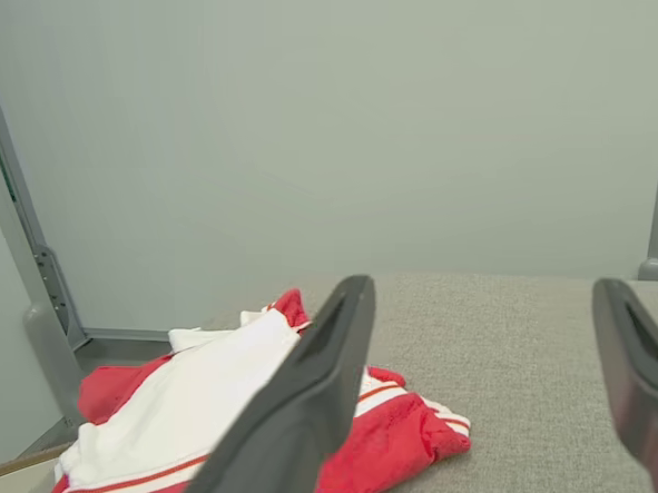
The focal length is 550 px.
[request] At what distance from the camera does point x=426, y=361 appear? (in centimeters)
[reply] 34.9 centimetres
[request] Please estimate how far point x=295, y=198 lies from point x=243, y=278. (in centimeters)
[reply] 17.1 centimetres
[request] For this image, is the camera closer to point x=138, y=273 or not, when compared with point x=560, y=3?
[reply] No
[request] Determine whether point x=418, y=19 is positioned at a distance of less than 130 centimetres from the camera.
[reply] Yes
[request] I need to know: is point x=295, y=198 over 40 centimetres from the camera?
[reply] Yes
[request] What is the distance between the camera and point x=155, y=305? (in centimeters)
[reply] 99.3 centimetres
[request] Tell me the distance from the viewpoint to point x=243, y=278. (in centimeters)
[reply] 92.1 centimetres
